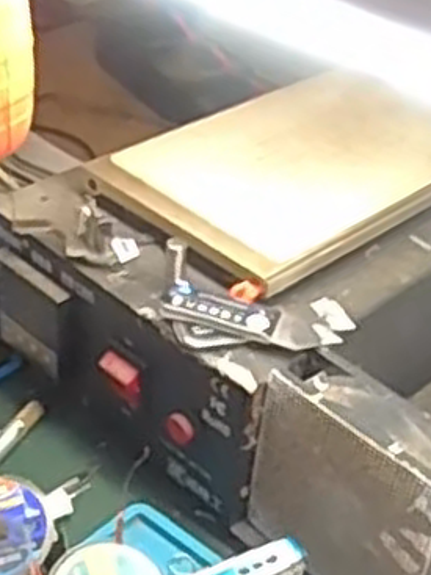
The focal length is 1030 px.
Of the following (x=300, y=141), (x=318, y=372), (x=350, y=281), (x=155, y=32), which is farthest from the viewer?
(x=155, y=32)

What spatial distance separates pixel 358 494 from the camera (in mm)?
366

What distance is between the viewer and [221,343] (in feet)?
1.271

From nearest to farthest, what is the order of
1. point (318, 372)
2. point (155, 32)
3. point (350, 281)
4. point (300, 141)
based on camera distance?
point (318, 372), point (350, 281), point (300, 141), point (155, 32)

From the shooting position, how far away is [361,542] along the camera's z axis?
380mm

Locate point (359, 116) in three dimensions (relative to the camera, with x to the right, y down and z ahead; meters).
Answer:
(0.070, -0.083, 0.507)

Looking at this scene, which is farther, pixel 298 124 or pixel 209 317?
pixel 298 124

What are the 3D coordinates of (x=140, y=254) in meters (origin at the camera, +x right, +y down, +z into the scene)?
(-0.032, -0.014, 0.434)

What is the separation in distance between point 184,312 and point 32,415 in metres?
0.117

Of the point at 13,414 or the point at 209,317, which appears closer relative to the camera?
the point at 209,317

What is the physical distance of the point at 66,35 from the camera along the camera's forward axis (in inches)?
29.88

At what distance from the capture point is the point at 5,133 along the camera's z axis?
0.394 m

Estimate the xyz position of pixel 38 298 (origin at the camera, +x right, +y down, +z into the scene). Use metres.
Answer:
(-0.078, 0.005, 0.455)

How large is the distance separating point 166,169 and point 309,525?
0.166m

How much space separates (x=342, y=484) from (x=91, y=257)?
139mm

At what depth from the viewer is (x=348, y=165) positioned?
0.473 meters

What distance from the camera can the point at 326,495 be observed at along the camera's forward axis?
1.244ft

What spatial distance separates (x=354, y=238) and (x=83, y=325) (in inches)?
4.76

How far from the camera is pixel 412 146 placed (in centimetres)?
49.2

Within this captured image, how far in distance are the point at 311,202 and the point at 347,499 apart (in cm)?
13.3

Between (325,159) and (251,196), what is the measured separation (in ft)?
0.172

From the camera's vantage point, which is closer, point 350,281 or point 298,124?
point 350,281

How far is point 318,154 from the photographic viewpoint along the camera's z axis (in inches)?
18.88
